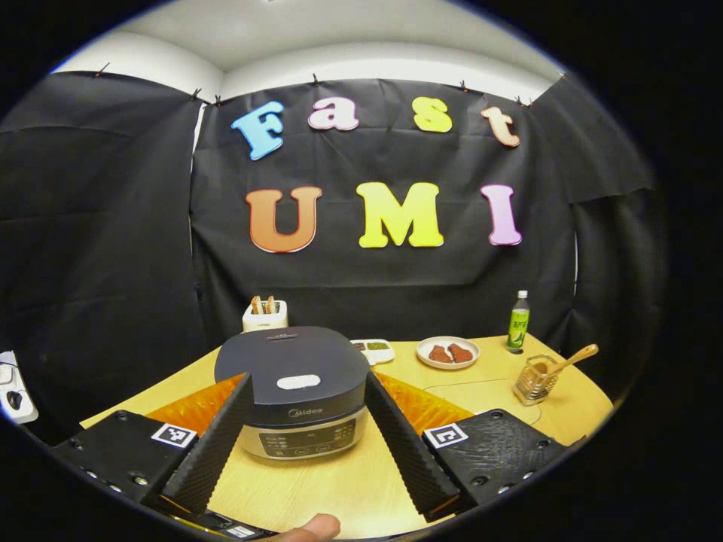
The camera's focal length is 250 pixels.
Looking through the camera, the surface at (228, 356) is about 0.306 m away.
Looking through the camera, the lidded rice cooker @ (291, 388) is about 0.236 m away.
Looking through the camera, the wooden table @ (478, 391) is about 0.462 m away.
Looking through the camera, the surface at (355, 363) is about 0.306 m away.
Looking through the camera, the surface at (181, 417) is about 0.062 m away.
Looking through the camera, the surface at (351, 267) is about 0.972 m away.
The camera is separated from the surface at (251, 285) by 0.934 m.
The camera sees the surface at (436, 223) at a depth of 0.967 m.
